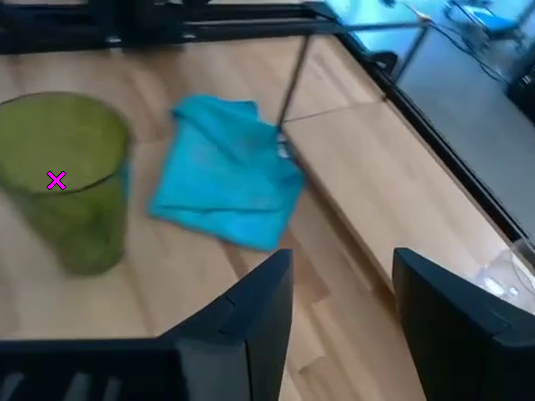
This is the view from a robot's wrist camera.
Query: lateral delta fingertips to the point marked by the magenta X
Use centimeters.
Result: 21.9 centimetres left.
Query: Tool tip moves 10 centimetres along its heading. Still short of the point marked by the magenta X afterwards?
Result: Yep.
